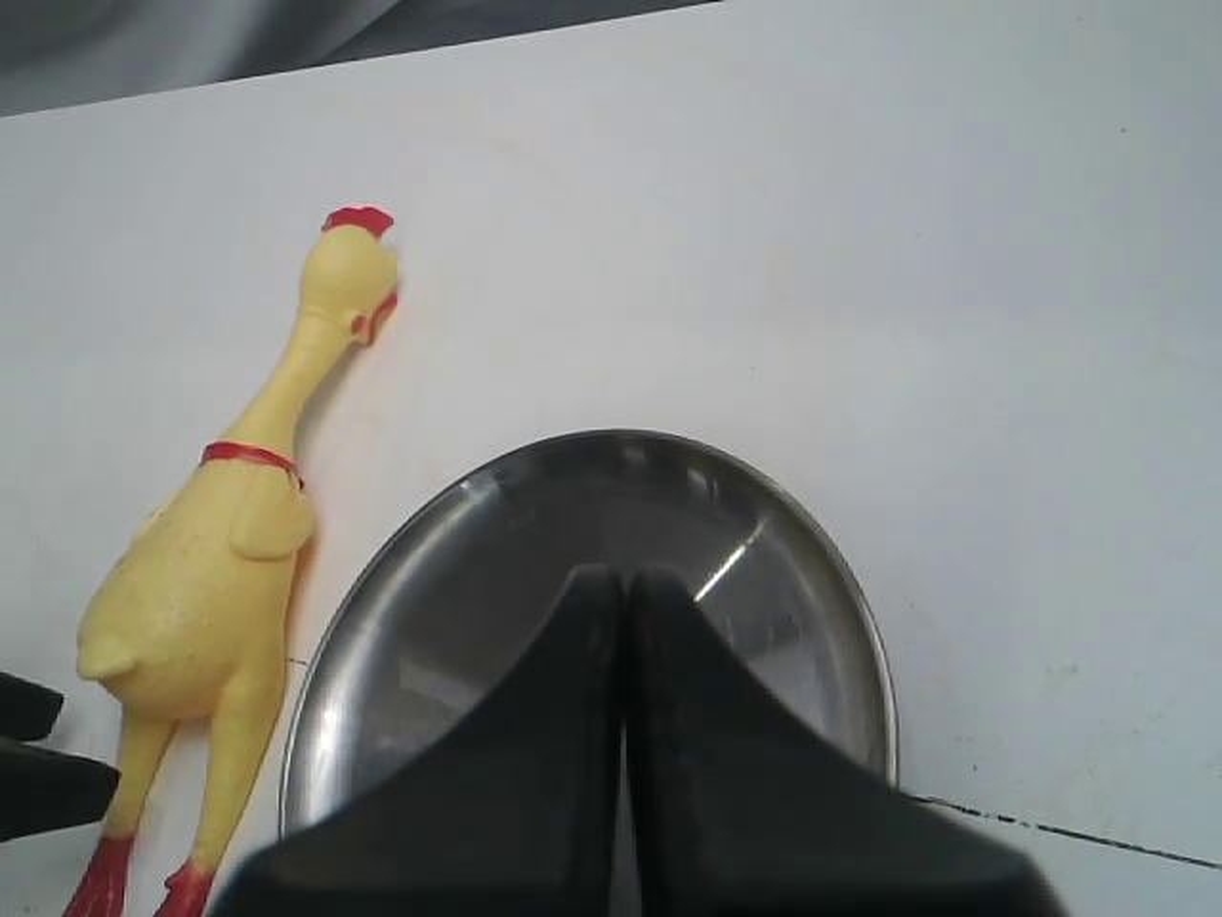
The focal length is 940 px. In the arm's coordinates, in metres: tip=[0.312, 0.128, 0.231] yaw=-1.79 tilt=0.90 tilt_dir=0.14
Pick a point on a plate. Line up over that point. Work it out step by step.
Plate: pixel (575, 505)
Where the gripper would land: (896, 822)
Error right in the image ≈ -0.128 m
Error up in the image ≈ 0.137 m
Image right, in the arm's axes = (cos(yaw), sin(yaw)) = (cos(-1.79), sin(-1.79)) = (-0.217, -0.976)
Image up, in the arm's axes = (-sin(yaw), cos(yaw)) = (0.976, -0.217)
Move = error right × image right + error up × image up = -0.128 × (-0.217, -0.976) + 0.137 × (0.976, -0.217) = (0.161, 0.095) m
Target = tip + move = (0.312, 0.128) + (0.161, 0.095) = (0.473, 0.223) m
Length of the move = √(0.161² + 0.095²) = 0.187 m
Lined up already (within 0.02 m)? 0.187 ≥ 0.02, so no
